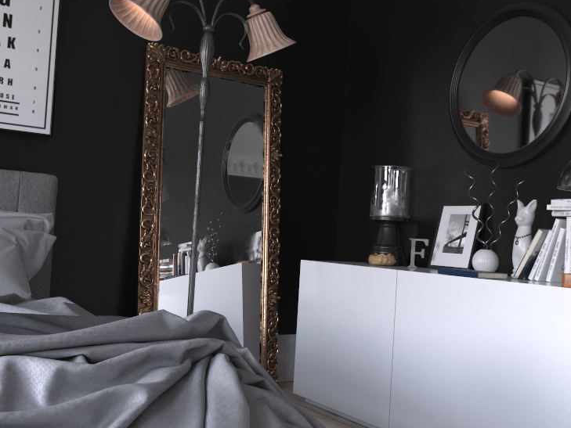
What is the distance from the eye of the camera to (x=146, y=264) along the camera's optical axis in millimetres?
4242

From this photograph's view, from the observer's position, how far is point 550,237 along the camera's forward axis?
3.17 meters

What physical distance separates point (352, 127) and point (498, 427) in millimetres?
2687

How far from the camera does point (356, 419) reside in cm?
389

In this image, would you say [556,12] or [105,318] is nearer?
[105,318]

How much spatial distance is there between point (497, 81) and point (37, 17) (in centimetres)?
265

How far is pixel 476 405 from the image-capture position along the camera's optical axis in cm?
309

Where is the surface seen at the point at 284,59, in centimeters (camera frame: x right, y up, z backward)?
(0, 110, -495)

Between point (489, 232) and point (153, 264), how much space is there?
202cm

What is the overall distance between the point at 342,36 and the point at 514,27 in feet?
5.39

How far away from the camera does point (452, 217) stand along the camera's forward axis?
414cm

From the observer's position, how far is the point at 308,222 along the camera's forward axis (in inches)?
199

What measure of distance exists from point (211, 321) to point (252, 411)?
45 centimetres

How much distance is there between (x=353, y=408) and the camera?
3834mm

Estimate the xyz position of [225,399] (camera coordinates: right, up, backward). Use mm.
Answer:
(-143, -449, -1684)

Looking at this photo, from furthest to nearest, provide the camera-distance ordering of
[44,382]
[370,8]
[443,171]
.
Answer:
[370,8] → [443,171] → [44,382]

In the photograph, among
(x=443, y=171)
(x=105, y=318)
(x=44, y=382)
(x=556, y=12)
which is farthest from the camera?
(x=443, y=171)

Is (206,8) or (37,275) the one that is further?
(206,8)

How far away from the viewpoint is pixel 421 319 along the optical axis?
3428mm

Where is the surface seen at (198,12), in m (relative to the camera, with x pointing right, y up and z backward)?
(-0.48, 1.12, -3.88)

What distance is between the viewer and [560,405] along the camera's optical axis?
8.92 ft

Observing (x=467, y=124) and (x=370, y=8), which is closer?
(x=467, y=124)

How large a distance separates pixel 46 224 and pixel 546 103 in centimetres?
279
